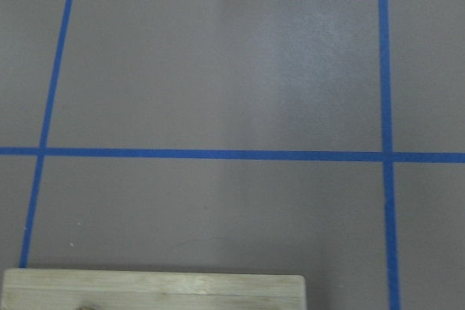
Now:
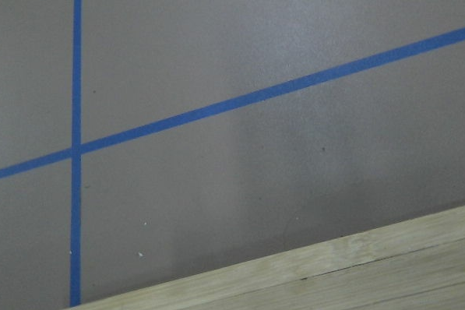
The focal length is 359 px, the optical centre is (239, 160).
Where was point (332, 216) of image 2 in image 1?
[198, 255]
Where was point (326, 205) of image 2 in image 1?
[196, 247]
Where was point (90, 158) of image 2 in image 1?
[51, 161]
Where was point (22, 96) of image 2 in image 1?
[7, 91]
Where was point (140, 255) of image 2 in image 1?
[71, 244]
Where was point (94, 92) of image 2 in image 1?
[63, 109]
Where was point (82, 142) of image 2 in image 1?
[47, 146]
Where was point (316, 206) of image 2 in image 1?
[190, 246]
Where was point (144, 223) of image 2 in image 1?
[78, 223]
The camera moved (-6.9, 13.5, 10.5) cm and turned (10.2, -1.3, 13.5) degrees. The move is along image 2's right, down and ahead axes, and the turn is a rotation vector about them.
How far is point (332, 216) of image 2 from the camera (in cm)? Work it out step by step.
Same point in image 1: (198, 255)
Lens distortion: small
With the camera's turn undone = (198, 255) rotated by (-10.2, 1.3, -13.5) degrees = (236, 333)
Parallax in y = 333 − 216 = 117 px
Pixels from centre = 333 − 160 = 173 px
Depth = (focal length × move down − pixels from centre × move ahead) ÷ parallax = (359 × 13.5 − 173 × 10.5) ÷ 117 = (4846.5 − 1816.5) ÷ 117 = 3030 ÷ 117 = 25.9 cm
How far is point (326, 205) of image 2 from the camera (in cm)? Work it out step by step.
Same point in image 1: (196, 247)
Lens distortion: small
With the camera's turn undone = (196, 247) rotated by (-10.2, 1.3, -13.5) degrees = (232, 325)
Parallax in y = 325 − 205 = 120 px
Pixels from centre = 325 − 160 = 165 px
Depth = (focal length × move down − pixels from centre × move ahead) ÷ parallax = (359 × 13.5 − 165 × 10.5) ÷ 120 = (4846.5 − 1732.5) ÷ 120 = 3114 ÷ 120 = 25.9 cm
